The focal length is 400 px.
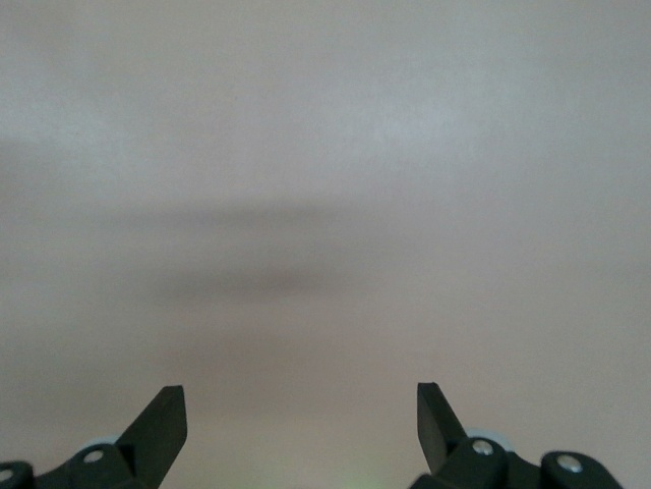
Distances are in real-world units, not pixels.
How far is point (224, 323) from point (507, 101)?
0.523 meters

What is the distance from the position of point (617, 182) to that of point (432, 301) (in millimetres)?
305

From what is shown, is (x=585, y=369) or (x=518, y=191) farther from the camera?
(x=585, y=369)

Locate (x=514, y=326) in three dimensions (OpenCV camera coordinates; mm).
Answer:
(284, 123, 598)

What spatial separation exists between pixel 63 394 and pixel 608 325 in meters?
0.885

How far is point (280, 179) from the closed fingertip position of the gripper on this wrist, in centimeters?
43.4

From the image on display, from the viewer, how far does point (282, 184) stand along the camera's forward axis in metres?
0.567

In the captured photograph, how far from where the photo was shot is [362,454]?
26.06 inches

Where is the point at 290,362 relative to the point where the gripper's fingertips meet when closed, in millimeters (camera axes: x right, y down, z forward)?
(-50, 126, 466)

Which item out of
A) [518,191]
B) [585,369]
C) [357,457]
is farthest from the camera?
[357,457]

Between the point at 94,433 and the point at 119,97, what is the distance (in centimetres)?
55.6

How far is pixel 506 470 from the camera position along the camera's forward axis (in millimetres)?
98

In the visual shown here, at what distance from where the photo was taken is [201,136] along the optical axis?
0.554 m

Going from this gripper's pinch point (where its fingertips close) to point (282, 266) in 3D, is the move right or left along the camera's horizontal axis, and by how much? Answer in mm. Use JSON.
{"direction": "left", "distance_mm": 58}

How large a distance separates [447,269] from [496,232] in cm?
8.8

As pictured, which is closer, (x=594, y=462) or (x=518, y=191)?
(x=594, y=462)

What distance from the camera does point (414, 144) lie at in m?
0.547

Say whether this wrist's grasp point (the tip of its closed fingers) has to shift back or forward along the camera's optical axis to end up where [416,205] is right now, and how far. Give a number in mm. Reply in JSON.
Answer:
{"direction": "forward", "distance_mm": 402}

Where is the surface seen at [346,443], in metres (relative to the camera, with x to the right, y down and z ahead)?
(0.031, 0.332, 0.658)

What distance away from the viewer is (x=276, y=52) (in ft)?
1.725

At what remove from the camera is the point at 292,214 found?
1.890 ft

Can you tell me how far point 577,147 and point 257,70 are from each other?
0.450 m

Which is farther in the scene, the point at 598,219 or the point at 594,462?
the point at 598,219

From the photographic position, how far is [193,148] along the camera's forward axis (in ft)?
1.832

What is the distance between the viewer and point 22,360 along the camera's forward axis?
0.648 meters

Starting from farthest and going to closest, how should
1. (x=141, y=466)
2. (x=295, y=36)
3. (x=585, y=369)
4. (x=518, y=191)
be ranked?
(x=585, y=369)
(x=518, y=191)
(x=295, y=36)
(x=141, y=466)

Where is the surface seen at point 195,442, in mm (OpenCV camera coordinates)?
(-227, 337, 670)
